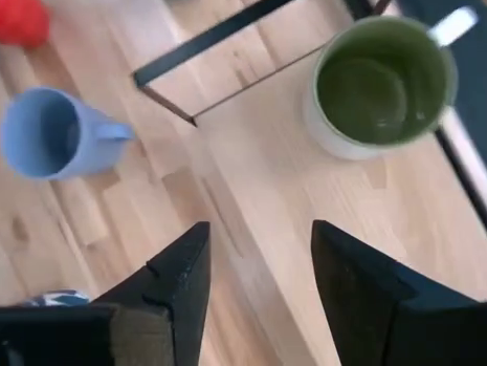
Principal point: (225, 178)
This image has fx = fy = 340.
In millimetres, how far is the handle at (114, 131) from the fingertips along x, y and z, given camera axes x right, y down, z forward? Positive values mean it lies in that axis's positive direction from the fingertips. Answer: (-122, -63, 214)
